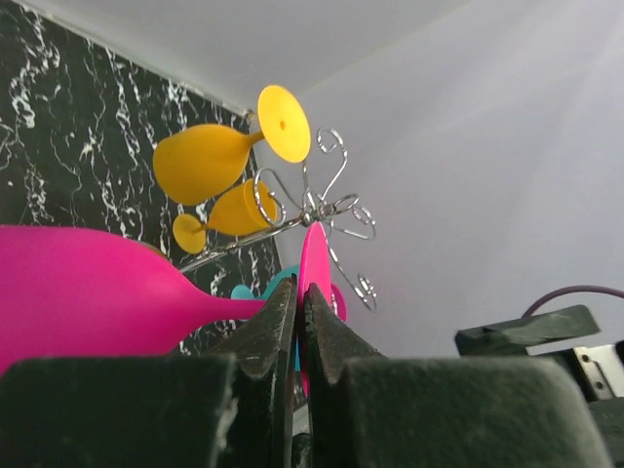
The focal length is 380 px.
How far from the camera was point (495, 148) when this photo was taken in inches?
28.90

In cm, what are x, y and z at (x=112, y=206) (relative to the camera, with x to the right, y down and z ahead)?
(-28.9, -4.6, 57.0)

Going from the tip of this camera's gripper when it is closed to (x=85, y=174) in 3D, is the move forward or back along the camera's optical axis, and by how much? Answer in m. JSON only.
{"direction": "forward", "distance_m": 0.397}

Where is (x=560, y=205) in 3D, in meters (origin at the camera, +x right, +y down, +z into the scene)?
(0.453, -0.056, 0.671)

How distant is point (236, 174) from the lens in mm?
412

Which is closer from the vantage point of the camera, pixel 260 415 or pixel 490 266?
pixel 260 415

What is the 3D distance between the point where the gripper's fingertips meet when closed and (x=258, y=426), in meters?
0.097

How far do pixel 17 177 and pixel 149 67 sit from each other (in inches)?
14.96

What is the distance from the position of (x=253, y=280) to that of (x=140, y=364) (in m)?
0.788

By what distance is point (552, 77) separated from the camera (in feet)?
2.270

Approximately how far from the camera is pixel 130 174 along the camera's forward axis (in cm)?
61.7

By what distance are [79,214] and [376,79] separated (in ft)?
2.262

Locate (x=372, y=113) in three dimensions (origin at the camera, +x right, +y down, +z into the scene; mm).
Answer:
(157, -285, 883)

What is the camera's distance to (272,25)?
0.755 meters

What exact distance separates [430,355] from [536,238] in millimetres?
305

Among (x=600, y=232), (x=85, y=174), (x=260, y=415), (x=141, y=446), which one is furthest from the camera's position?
(x=600, y=232)

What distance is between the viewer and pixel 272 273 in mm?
879

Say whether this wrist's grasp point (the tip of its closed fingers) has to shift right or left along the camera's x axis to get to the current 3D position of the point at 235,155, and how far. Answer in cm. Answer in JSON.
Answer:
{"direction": "left", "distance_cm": 7.0}

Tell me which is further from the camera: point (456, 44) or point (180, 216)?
point (456, 44)

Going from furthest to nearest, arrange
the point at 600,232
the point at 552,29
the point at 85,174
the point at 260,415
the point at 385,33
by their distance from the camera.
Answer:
the point at 385,33
the point at 552,29
the point at 600,232
the point at 85,174
the point at 260,415

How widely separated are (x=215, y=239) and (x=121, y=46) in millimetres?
390

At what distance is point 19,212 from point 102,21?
38.3 centimetres

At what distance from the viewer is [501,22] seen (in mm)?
750

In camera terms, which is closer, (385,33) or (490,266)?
(490,266)

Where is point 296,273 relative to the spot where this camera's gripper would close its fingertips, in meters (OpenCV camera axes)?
(-0.012, 0.046, 0.525)

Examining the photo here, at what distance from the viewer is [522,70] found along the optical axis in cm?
72.1

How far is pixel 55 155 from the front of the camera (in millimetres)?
516
